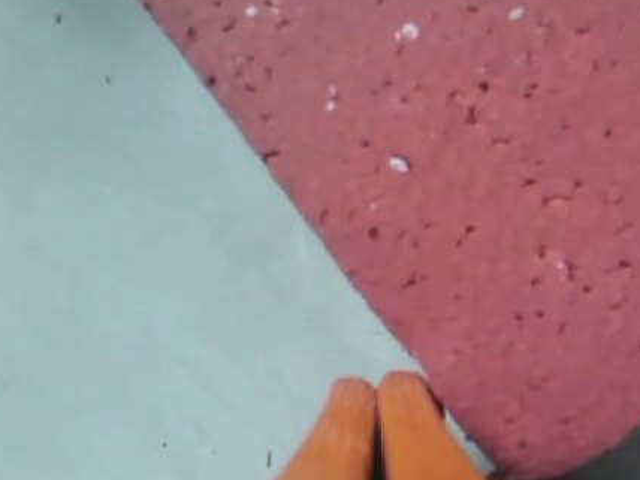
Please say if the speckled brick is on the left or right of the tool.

Right.

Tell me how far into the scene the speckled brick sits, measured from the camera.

0.107 m.

